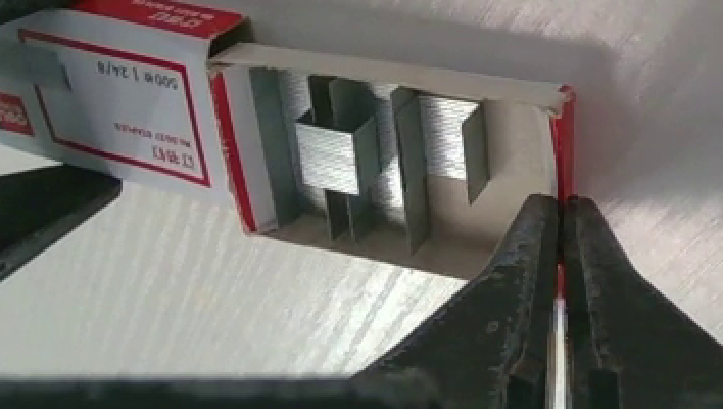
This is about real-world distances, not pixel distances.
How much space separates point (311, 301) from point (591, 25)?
100 mm

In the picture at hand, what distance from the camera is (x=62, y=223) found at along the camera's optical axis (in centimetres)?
20.0

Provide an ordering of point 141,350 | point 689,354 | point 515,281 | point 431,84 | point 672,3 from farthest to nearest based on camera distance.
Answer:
1. point 141,350
2. point 431,84
3. point 672,3
4. point 515,281
5. point 689,354

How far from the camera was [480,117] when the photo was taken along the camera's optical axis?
15.0 cm

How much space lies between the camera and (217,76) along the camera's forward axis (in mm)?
164

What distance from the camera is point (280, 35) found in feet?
0.56

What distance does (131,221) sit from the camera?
0.23 m

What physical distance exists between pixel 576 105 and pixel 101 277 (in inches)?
5.80

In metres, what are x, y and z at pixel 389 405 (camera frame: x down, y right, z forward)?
(0.008, 0.001, 0.035)

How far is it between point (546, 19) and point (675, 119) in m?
0.03

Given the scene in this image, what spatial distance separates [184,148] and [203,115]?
11mm

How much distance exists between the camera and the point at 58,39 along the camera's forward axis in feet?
0.60

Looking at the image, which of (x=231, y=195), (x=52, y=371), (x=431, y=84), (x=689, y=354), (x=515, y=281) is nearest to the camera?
(x=689, y=354)

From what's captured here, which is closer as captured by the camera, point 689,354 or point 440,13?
point 689,354

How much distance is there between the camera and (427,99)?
15.3 centimetres

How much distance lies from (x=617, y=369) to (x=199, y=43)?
11.0cm

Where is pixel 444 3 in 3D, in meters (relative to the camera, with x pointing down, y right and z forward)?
(-0.034, 0.014, 0.147)

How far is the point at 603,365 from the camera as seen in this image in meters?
0.08

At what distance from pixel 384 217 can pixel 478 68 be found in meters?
0.04

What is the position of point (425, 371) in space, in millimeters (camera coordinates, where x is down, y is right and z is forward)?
(15, 6, 80)

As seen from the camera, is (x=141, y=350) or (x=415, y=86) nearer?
(x=415, y=86)

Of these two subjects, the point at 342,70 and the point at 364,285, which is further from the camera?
the point at 364,285

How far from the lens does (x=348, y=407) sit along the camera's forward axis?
0.04 metres
